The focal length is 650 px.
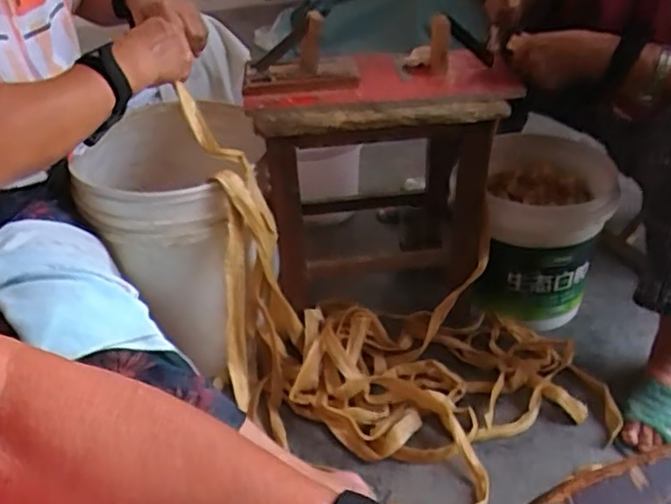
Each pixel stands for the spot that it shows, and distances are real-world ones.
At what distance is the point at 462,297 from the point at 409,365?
0.147m

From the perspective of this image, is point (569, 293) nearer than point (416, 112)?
No

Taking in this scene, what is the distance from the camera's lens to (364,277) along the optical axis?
1188 millimetres

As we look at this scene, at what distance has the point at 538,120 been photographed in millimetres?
1211

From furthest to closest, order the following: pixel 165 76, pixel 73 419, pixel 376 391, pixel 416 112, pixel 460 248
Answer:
pixel 460 248, pixel 376 391, pixel 416 112, pixel 165 76, pixel 73 419

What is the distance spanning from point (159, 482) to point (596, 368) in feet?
3.295

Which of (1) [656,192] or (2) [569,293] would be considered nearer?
(1) [656,192]

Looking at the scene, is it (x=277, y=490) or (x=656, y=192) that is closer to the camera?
(x=277, y=490)

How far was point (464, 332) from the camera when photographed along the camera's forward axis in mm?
1116

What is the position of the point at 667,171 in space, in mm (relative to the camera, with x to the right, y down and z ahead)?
(428, -104, 842)

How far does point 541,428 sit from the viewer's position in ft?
3.181

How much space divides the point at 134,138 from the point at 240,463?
94.4 cm

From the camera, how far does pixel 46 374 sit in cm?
25.9

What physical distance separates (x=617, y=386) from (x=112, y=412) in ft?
3.208

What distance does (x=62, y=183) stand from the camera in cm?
90.0

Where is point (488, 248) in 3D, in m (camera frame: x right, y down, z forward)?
(0.249, -0.006, 1.058)

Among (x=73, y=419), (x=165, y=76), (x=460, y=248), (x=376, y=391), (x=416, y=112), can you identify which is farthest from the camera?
(x=460, y=248)

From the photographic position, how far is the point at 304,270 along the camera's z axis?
40.76 inches

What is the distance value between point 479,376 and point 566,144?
1.574 feet

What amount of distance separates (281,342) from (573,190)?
2.100 feet

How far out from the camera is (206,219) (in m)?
0.878

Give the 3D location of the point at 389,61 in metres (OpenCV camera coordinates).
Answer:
(0.077, -0.274, 0.936)

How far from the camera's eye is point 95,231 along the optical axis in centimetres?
90.0
